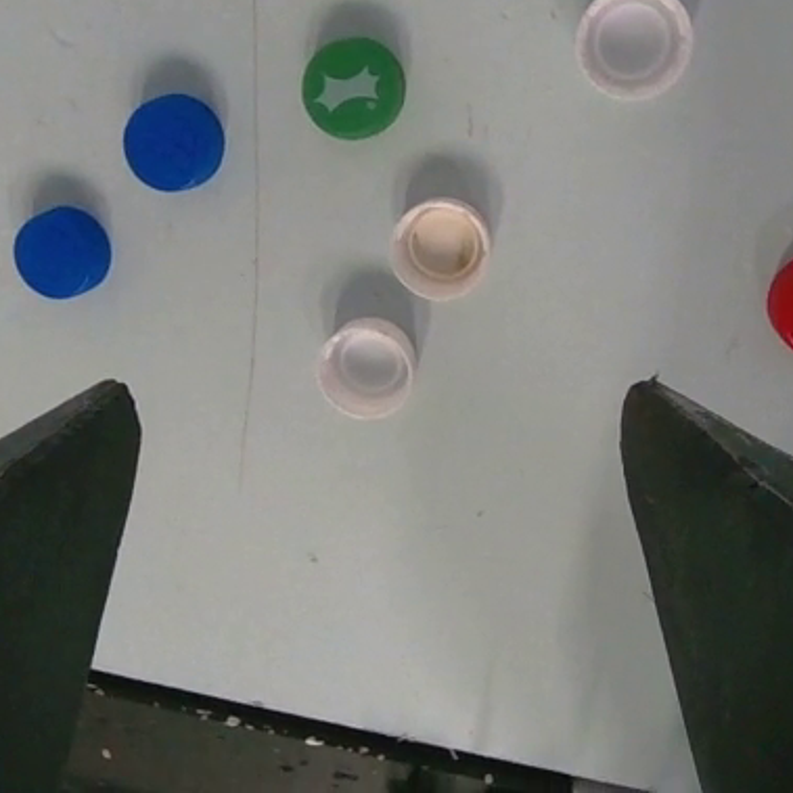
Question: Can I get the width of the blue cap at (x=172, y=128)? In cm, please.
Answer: 3.1 cm

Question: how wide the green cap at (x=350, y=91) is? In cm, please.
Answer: 3.0 cm

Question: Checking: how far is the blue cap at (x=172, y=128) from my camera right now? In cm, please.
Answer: 28.1 cm

